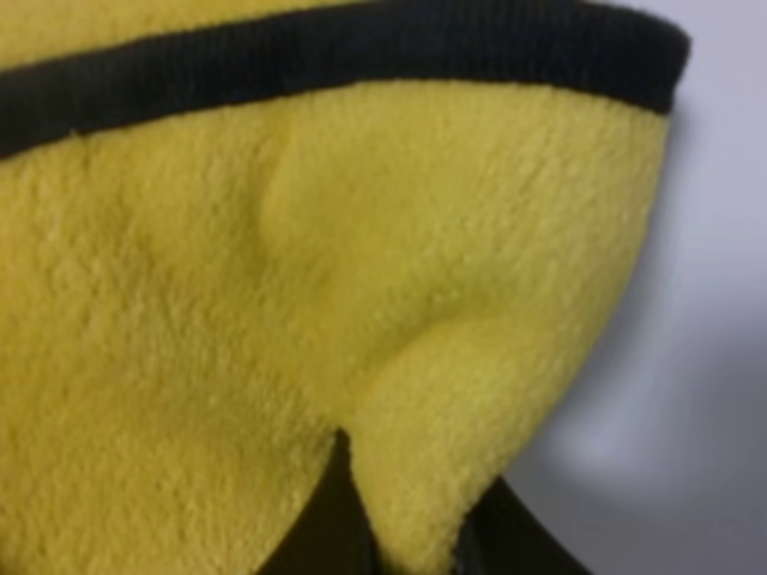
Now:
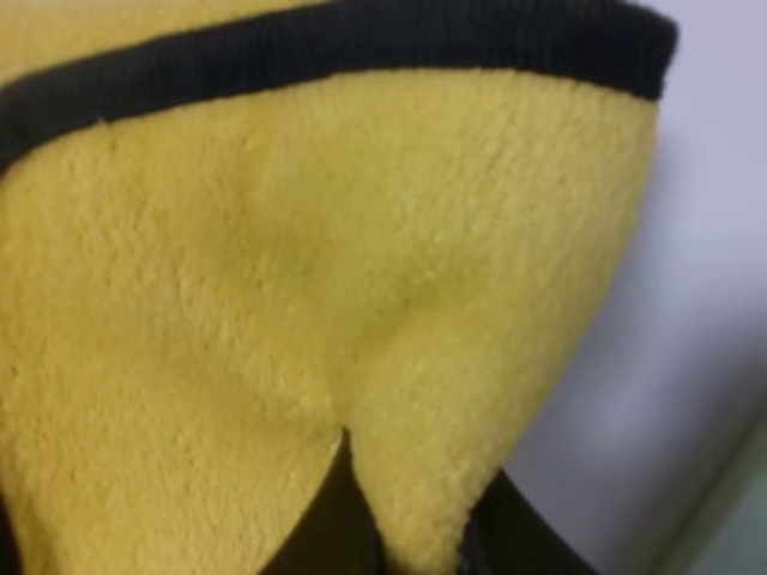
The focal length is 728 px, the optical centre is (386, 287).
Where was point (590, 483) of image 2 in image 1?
out of view
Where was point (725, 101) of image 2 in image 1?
out of view
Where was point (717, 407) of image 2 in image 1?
out of view
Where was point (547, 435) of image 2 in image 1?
[689, 550]
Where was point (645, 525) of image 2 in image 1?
out of view
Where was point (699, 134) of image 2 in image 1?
out of view
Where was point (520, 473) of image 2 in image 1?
out of view
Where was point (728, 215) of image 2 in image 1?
out of view
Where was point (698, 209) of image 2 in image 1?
out of view
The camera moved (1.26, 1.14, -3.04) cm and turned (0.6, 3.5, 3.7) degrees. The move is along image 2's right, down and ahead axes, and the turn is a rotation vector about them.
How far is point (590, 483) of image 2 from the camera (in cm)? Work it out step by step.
In image 1: out of view, so can't triangulate
Depth by eye ≈ 16.7 cm
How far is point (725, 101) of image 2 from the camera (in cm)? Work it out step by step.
In image 1: out of view, so can't triangulate
Depth by eye ≈ 14.5 cm
